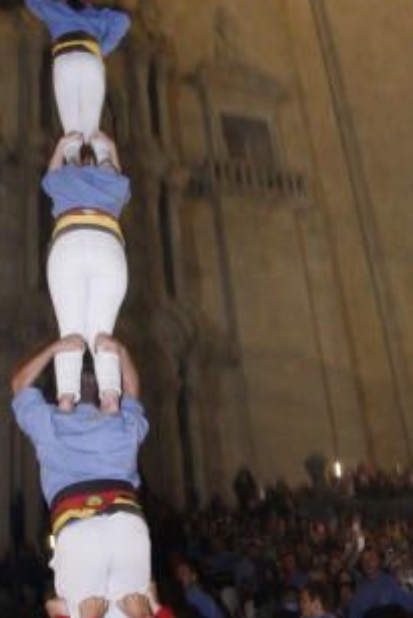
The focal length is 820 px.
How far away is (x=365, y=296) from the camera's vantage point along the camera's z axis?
19.3m

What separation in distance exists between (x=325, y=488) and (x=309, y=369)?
3.63 metres

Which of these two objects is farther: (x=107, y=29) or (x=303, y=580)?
(x=303, y=580)

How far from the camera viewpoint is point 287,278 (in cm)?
1864

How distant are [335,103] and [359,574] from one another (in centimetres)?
1497

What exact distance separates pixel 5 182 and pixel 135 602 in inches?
564

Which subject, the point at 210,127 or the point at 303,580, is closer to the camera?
the point at 303,580

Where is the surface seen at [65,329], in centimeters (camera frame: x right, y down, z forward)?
(-95, 14, 548)

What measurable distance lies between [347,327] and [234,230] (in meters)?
3.35

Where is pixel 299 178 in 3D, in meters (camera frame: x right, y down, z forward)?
(2.20, -3.11, 20.02)

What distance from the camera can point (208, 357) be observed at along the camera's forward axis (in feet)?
55.5

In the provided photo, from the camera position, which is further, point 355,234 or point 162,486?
point 355,234

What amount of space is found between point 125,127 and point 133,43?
8.24 feet

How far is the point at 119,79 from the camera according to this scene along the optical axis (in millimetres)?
19693

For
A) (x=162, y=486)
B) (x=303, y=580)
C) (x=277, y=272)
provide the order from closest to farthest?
1. (x=303, y=580)
2. (x=162, y=486)
3. (x=277, y=272)

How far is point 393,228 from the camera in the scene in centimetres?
2052

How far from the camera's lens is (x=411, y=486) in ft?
48.0

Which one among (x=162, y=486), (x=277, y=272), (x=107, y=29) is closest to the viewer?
(x=107, y=29)

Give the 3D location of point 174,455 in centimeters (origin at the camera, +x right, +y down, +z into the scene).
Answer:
(-63, 285, 1578)

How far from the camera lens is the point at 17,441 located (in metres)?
15.2

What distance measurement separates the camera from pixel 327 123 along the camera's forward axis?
2163 cm

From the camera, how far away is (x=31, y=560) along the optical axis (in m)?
12.1

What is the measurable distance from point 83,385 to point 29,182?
40.7 feet
